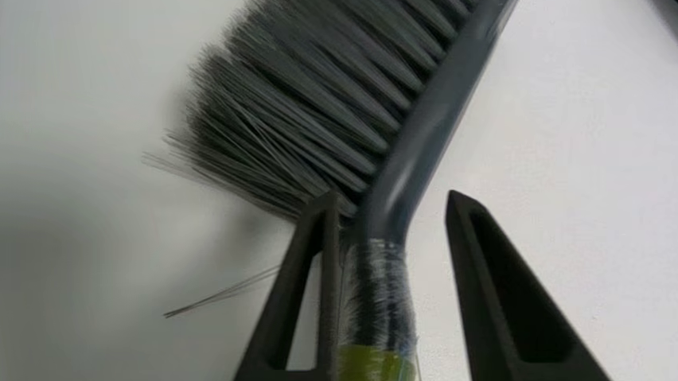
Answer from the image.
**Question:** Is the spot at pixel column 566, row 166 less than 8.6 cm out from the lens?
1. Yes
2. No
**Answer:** 2. No

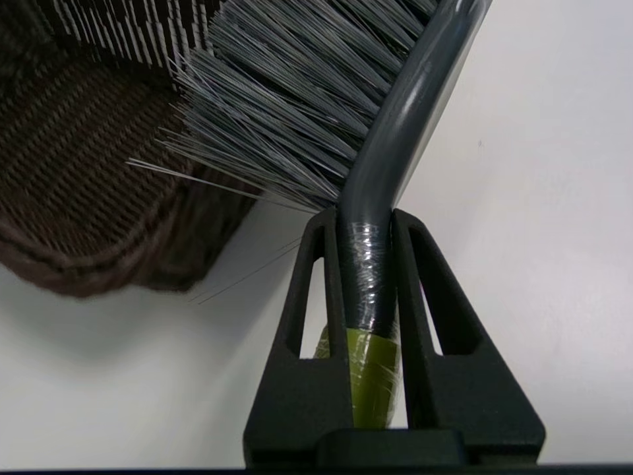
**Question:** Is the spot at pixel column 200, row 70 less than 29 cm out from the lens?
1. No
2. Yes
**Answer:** 2. Yes

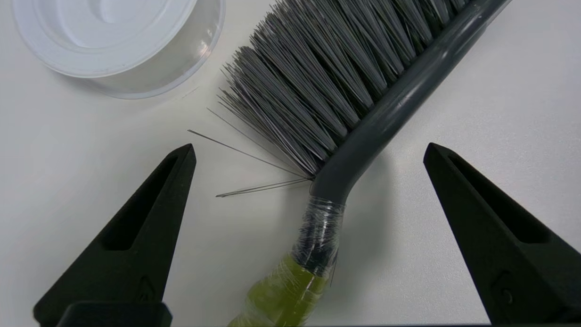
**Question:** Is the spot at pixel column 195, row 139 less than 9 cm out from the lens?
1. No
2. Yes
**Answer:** 1. No

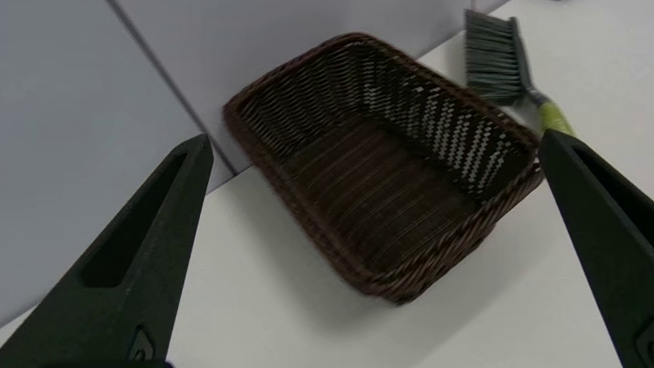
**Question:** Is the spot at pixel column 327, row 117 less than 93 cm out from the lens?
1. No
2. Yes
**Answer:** 2. Yes

